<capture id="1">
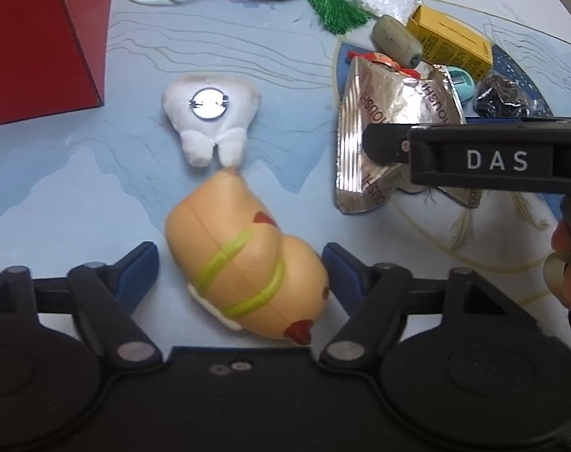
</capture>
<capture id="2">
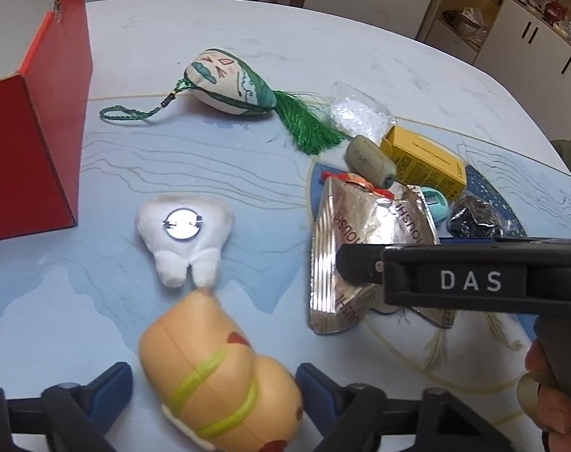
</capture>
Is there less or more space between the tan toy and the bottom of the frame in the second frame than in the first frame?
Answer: less
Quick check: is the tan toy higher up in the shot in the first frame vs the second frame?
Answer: yes
